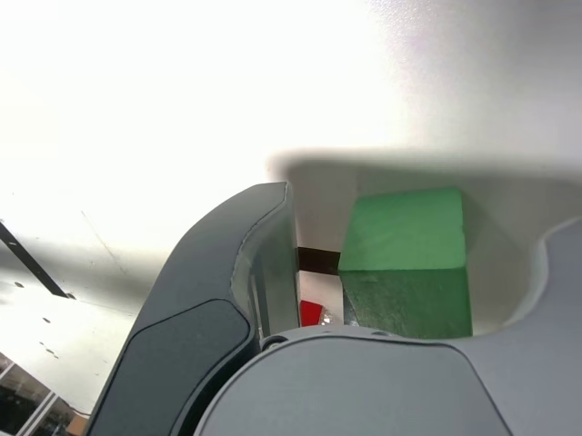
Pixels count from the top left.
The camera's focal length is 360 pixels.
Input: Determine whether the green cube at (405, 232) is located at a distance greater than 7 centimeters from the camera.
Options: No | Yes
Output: Yes
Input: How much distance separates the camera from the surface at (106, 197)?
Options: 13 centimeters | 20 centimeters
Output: 20 centimeters
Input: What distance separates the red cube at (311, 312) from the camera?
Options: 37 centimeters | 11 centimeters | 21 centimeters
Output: 21 centimeters
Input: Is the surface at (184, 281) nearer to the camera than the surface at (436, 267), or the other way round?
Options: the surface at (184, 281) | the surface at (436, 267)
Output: the surface at (184, 281)
